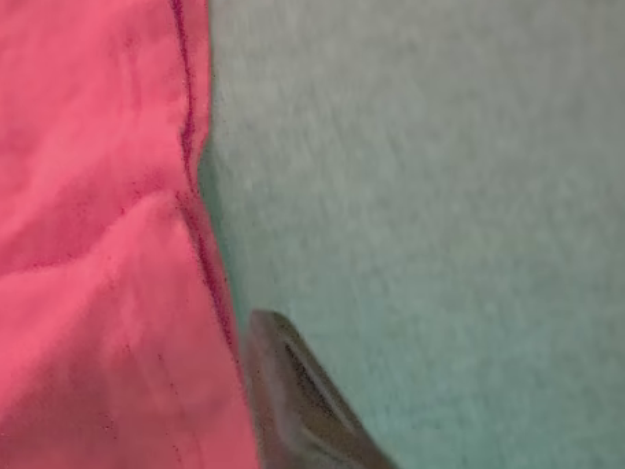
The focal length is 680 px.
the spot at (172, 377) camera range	13.2 cm.
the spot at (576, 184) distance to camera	15.4 cm.
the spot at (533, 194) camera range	15.3 cm.
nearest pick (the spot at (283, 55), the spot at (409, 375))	The spot at (409, 375).
